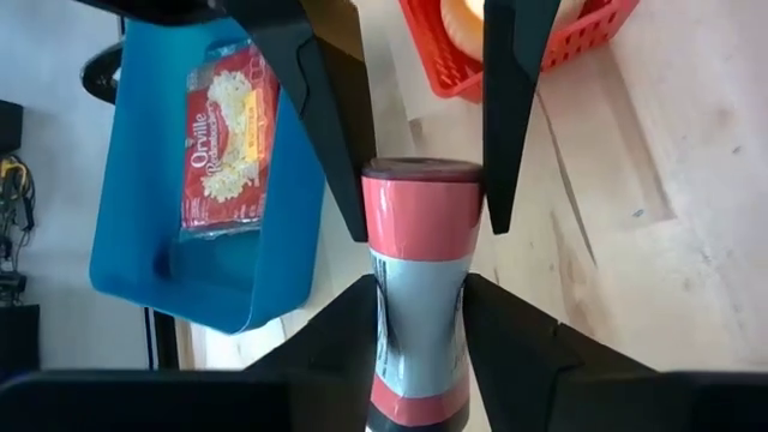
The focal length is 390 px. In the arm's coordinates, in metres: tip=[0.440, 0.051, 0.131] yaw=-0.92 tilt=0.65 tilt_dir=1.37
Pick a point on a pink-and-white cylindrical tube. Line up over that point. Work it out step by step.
Pink-and-white cylindrical tube: at (423, 192)
Going straight down, the gripper lands at: (423, 287)
Error right in the image: about 0.013 m
Error up in the image: about 0.020 m
Image right, in the arm's axes = (cos(yaw), sin(yaw)) = (cos(-0.92), sin(-0.92)) = (0.606, -0.796)
Image up, in the arm's axes = (-sin(yaw), cos(yaw)) = (0.796, 0.606)
Move = error right * image right + error up * image up = 0.013 * (0.606, -0.796) + 0.020 * (0.796, 0.606) = (0.024, 0.002) m
Target = tip + move = (0.440, 0.051) + (0.024, 0.002) = (0.464, 0.053) m
Length of the move = sqrt(0.024^2 + 0.002^2) = 0.024 m
Lined up before the move (within 0.02 m)? 0.024 >= 0.02, so no
